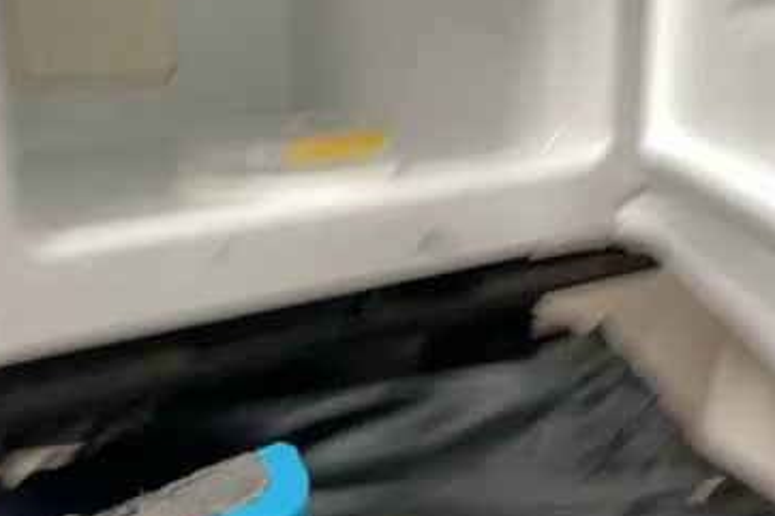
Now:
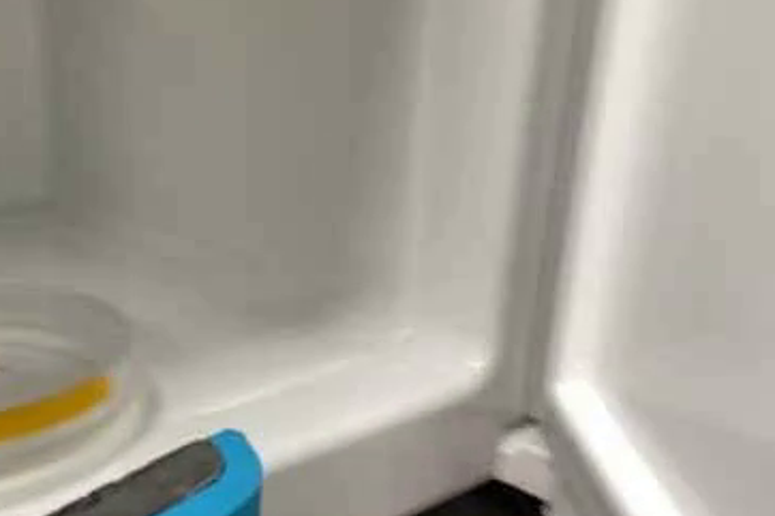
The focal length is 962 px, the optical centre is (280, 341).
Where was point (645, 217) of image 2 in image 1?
[685, 22]
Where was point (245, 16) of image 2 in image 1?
out of view
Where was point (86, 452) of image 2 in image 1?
[375, 170]
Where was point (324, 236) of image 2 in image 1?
[495, 98]
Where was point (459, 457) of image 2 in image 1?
[590, 209]
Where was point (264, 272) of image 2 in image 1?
[455, 134]
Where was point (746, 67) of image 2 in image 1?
out of view
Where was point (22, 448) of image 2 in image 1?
[344, 162]
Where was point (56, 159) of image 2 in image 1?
[302, 98]
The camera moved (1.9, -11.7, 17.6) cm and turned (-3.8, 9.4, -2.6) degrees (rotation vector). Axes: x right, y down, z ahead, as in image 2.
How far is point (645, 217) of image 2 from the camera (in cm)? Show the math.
In image 1: (685, 22)
Lens distortion: small
With the camera's turn undone = (685, 22) rotated by (3.8, -9.4, 2.6) degrees = (531, -16)
Disparity in y = -16 − 217 = -233 px
Pixels from centre = -16 − 341 = -357 px
Depth = (focal length × move down − pixels from centre × move ahead) ÷ disparity = (962 × (-11.7) − (-357) × 17.6) ÷ (-233) = (-11255.4 − (-6283.2)) ÷ (-233) = -4972.2 ÷ (-233) = 21.3 cm
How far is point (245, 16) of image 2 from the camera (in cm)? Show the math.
In image 1: out of view, so can't triangulate
Estimated depth ≈ 31.7 cm
